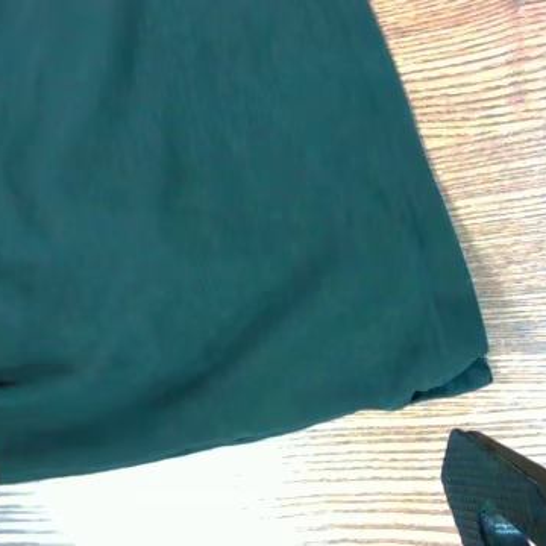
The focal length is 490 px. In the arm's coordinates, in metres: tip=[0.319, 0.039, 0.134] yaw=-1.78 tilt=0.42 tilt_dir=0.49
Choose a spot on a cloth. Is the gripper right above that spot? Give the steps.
Cloth: pixel (103, 247)
Where the gripper would land: (316, 314)
Gap right in the picture ≈ -0.114 m
Gap up in the picture ≈ 0.029 m
Picture right, in the arm's axes = (cos(yaw), sin(yaw)) = (cos(-1.78), sin(-1.78)) = (-0.208, -0.978)
Picture up, in the arm's axes = (-sin(yaw), cos(yaw)) = (0.978, -0.208)
Move = gap right × picture right + gap up × picture up = -0.114 × (-0.208, -0.978) + 0.029 × (0.978, -0.208) = (0.052, 0.105) m
Target = tip + move = (0.319, 0.039) + (0.052, 0.105) = (0.371, 0.144) m
Distance to move = √(0.052² + 0.105²) = 0.117 m
Lined up (within 0.02 m)? 0.117 ≥ 0.02, so no
